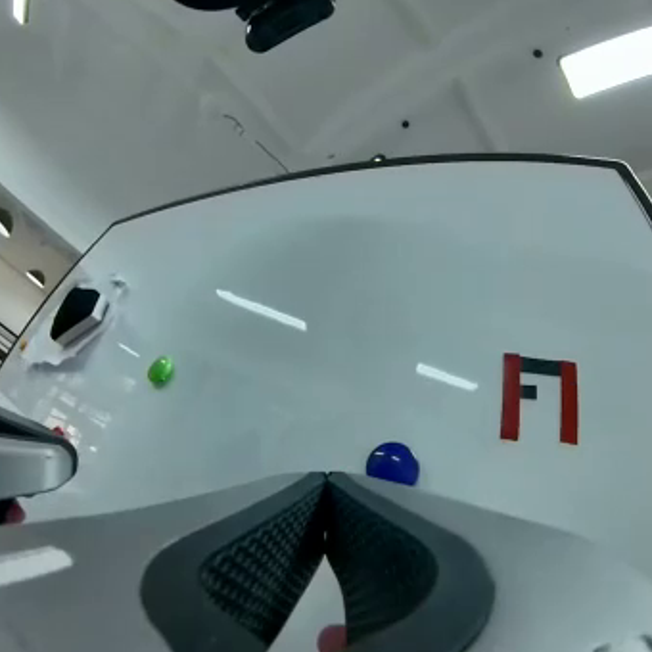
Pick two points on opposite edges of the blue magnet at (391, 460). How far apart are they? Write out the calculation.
Actual size ≈ 2.8 cm
Endpoints: (369, 456), (418, 467)
Apparent size = √((418 − 369)² + (467 − 456)²) = 50 px
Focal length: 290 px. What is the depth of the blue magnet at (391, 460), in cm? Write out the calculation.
Depth = focal length × actual size / apparent size = 290 × 2.8 / 50 = 16.2 cm
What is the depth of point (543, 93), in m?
1.335
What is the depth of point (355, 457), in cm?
16.8
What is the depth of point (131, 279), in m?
0.441
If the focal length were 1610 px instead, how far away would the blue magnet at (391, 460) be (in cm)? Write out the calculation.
Depth = focal length × actual size / apparent size = 1610 × 2.8 / 50 = 90.2 cm
